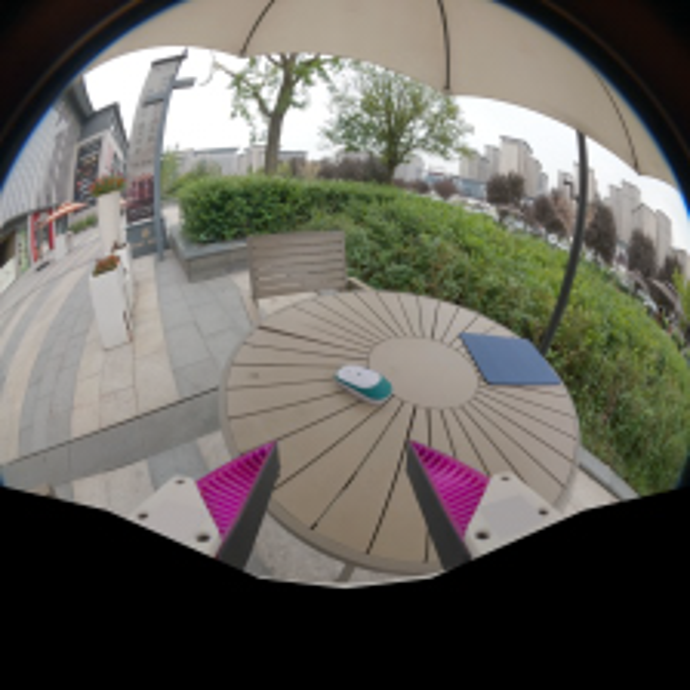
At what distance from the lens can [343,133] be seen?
4481 millimetres

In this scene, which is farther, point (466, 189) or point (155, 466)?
point (466, 189)

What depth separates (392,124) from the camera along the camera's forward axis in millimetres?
4452

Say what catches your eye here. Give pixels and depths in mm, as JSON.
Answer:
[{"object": "flat blue square mat", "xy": [509, 361], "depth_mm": 574}, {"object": "round wooden slat table", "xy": [294, 401], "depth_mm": 433}, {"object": "small pale rounded mouse", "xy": [365, 383], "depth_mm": 451}]

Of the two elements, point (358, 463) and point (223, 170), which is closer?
point (358, 463)

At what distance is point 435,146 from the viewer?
4.653 meters

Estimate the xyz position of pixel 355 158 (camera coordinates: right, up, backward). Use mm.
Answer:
(233, 4153, -4996)

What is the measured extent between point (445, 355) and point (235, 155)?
18.730 feet

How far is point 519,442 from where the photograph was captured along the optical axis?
37.5 cm

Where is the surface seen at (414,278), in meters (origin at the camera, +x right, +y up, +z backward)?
(0.587, 0.556, -2.201)

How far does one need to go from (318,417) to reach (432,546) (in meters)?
0.258

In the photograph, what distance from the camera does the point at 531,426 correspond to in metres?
0.404

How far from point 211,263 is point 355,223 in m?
1.703

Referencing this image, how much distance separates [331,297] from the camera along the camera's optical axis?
0.792 meters

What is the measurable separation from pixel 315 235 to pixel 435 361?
89.2cm

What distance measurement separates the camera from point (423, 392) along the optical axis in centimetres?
47.4

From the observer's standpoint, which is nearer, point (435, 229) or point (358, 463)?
point (358, 463)

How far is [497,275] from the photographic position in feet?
5.653
